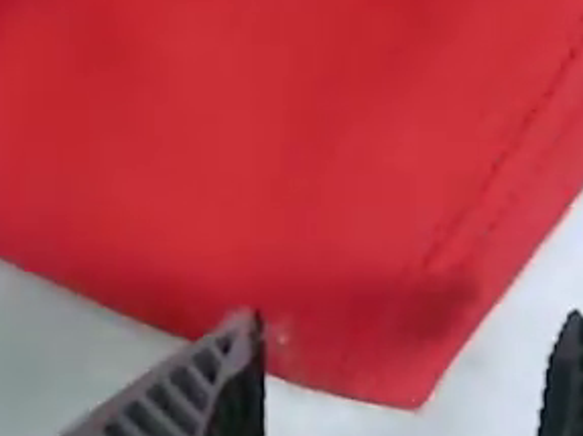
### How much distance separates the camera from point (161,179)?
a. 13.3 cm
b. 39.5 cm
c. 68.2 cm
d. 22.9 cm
a. 13.3 cm

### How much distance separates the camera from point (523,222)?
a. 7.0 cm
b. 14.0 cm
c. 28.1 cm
b. 14.0 cm

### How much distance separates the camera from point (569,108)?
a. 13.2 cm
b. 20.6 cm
a. 13.2 cm

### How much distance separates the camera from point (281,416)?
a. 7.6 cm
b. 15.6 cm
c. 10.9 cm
b. 15.6 cm

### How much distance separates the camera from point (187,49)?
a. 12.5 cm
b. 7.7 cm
a. 12.5 cm

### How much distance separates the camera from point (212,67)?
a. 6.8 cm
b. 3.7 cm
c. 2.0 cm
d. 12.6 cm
d. 12.6 cm

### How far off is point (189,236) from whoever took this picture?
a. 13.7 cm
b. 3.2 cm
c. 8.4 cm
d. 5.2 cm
a. 13.7 cm

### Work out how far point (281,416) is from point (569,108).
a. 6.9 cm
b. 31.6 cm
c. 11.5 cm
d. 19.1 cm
a. 6.9 cm

